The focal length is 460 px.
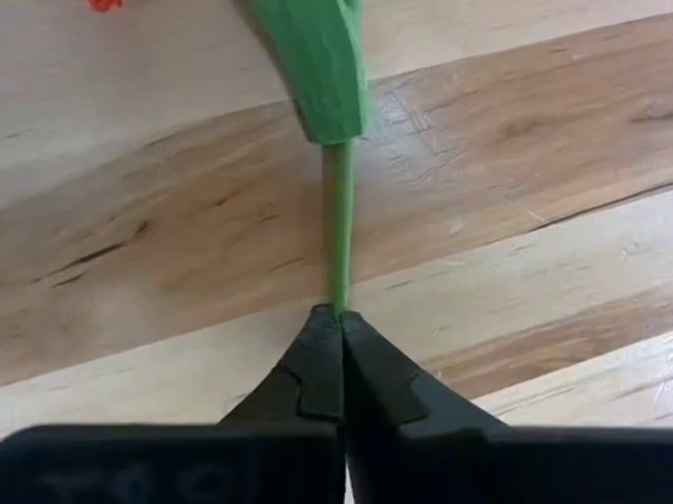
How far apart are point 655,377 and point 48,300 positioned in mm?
127

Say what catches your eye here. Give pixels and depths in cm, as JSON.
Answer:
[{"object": "thin green flower stem", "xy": [340, 210], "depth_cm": 8.1}]

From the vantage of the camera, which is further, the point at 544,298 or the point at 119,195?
the point at 544,298

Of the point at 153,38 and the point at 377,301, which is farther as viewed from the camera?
the point at 377,301

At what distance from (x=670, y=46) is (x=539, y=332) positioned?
0.057 meters

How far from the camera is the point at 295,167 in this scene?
0.254 ft

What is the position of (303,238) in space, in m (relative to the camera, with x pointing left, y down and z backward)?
(0.006, -0.002, -0.081)

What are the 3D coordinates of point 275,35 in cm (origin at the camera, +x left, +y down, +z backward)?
(1.0, -3.4, -7.1)

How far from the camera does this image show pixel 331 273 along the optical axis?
0.277 ft

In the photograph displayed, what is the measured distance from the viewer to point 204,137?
0.072m

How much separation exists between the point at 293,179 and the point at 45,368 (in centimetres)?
5.7

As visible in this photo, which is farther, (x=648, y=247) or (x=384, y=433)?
(x=648, y=247)

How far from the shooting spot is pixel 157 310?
0.079m

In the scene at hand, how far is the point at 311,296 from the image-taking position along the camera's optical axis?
85mm

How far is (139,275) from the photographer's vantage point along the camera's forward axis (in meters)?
0.076

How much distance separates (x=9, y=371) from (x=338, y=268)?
0.063 metres

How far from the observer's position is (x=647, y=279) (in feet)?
0.323

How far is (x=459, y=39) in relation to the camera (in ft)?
0.250
